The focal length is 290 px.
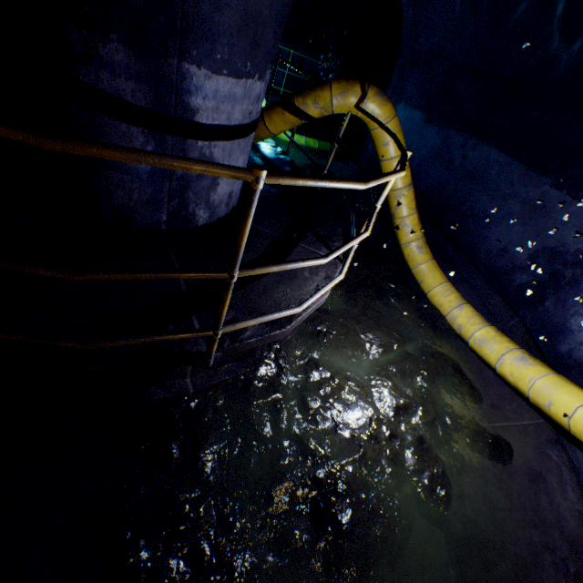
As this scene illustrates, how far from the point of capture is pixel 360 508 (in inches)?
87.2

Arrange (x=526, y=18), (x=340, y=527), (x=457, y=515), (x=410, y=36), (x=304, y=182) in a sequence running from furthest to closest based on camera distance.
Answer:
(x=410, y=36)
(x=526, y=18)
(x=457, y=515)
(x=340, y=527)
(x=304, y=182)

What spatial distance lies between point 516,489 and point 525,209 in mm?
4013

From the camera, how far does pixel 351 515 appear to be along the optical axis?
2.14 m

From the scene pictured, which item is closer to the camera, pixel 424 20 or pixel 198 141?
pixel 198 141

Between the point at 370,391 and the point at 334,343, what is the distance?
25.4 inches

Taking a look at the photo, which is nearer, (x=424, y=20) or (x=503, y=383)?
(x=503, y=383)

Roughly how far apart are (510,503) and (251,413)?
257 centimetres

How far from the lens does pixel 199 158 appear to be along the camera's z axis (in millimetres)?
2369

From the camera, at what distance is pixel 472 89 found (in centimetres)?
550

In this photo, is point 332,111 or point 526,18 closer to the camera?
point 332,111

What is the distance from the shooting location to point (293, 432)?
2.59 meters

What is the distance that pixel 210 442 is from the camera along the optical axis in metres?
2.30

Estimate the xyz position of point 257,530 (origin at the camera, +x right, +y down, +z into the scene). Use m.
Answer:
(-0.24, 1.69, 2.06)

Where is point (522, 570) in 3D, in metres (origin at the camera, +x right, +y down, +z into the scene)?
(1.87, 2.26, 2.36)

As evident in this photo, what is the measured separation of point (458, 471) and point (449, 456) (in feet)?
0.44

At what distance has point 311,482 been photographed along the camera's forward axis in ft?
7.41

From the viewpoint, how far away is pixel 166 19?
1.69m

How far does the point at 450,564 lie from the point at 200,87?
4.12 m

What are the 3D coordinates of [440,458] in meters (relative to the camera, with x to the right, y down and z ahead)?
(1.44, 1.61, 2.81)

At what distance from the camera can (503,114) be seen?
199 inches

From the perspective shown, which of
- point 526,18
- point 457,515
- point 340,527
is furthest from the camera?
point 526,18

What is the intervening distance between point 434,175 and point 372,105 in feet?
10.6
